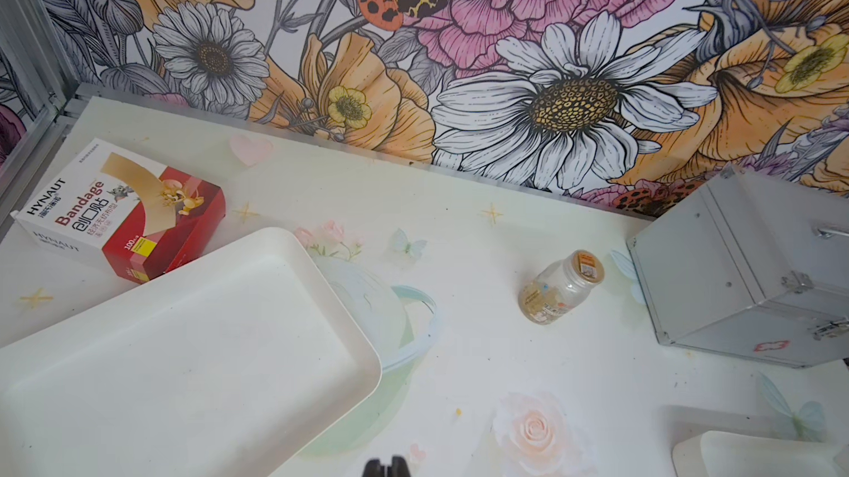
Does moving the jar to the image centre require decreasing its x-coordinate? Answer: Yes
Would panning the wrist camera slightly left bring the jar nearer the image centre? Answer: No
